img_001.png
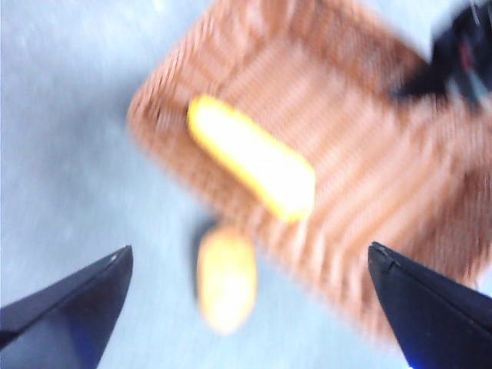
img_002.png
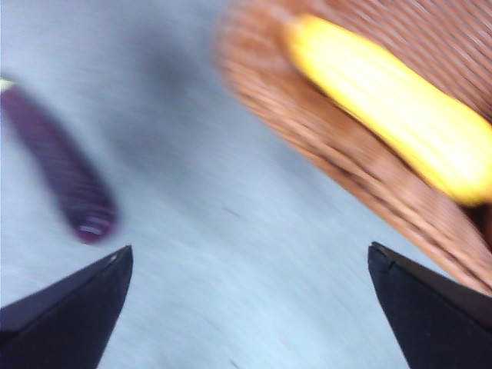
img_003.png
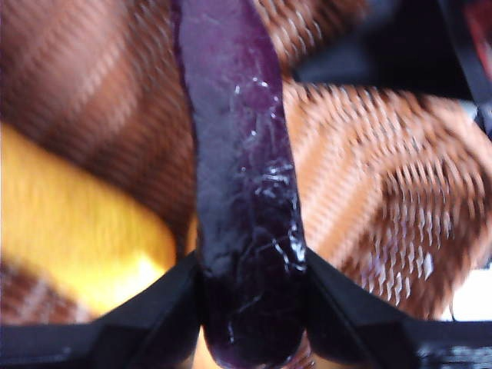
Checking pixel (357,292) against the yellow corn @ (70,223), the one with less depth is pixel (357,292).
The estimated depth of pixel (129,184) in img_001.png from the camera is 36.3 cm.
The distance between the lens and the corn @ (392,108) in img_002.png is 20.9 cm.
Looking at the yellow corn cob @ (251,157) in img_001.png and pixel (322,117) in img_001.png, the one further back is pixel (322,117) in img_001.png.
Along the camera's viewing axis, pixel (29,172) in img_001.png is 34.7 cm out.
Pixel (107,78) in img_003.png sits 20.3 cm from the camera.
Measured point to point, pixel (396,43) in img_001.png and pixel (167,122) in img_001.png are 23.2 cm apart.
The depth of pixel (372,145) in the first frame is 37.4 cm.
